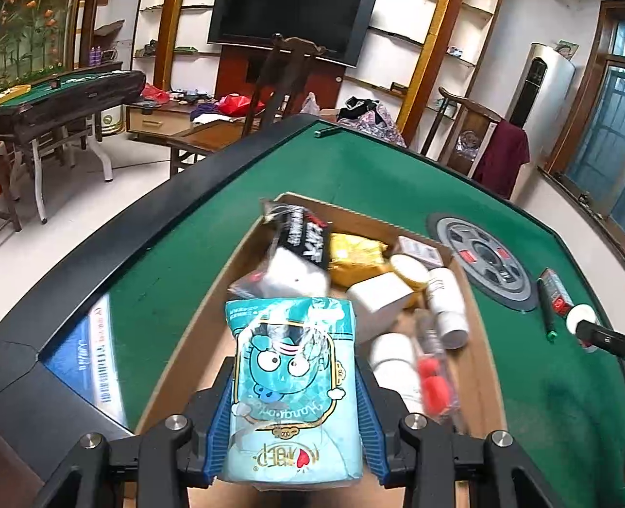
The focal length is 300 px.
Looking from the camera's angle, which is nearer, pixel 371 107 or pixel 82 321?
pixel 82 321

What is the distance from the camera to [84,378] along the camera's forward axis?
141mm

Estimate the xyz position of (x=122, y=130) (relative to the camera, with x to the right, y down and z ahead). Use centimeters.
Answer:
(-184.0, -128.6, 234.6)

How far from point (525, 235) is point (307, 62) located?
112.2 cm

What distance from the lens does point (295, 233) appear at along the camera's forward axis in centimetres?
22.3

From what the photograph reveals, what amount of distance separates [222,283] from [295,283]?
0.049 metres

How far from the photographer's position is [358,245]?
0.913 feet

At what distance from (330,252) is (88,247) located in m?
0.228

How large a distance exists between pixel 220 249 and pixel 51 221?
1.730 meters

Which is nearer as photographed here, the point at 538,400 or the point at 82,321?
the point at 82,321

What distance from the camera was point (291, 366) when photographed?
98mm

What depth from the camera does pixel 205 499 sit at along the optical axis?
0.106 meters

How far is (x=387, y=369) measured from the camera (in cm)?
16.8

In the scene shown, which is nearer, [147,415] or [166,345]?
[147,415]

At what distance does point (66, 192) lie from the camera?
146.9cm

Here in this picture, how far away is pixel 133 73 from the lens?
1280mm

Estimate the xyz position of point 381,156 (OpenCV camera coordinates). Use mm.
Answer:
(161, -230, 658)
